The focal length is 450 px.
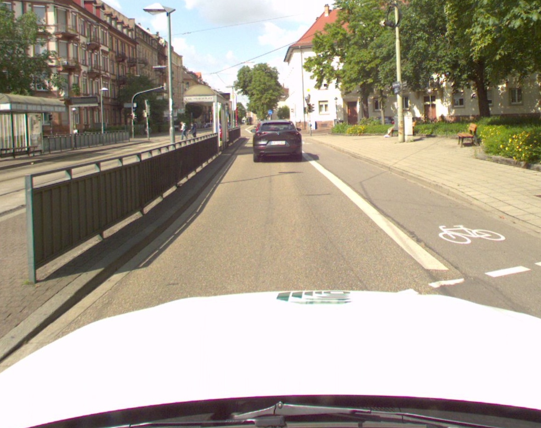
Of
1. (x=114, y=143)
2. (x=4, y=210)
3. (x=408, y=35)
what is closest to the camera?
(x=4, y=210)

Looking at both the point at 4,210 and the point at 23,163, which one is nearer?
the point at 4,210

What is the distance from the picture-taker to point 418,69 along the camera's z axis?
26.9 metres

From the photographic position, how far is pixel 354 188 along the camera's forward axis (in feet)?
32.2

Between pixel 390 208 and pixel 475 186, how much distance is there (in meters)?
2.49

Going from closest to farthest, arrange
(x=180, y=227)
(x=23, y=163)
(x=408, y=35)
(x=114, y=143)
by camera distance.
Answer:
(x=180, y=227) < (x=23, y=163) < (x=408, y=35) < (x=114, y=143)

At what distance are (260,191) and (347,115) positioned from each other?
4540cm

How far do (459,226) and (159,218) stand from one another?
436 centimetres

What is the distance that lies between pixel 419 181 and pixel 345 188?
2.00 meters

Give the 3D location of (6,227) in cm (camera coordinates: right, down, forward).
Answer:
(-345, 13, 645)

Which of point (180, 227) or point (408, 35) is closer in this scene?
point (180, 227)

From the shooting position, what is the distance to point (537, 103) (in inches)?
1503

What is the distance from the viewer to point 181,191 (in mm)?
9534

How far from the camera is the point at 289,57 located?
2353 inches

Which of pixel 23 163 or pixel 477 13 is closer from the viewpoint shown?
pixel 477 13

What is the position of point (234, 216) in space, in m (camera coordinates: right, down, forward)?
(-0.56, 0.01, 7.52)

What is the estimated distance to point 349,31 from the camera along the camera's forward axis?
41.4 m

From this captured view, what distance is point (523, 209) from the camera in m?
6.98

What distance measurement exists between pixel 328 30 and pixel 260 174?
34.7 m

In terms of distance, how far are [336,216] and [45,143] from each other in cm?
2244

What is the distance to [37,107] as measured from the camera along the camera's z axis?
69.6 ft

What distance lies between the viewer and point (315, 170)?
1328cm

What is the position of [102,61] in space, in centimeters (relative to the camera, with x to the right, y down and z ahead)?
(-2323, -2083, 6210)
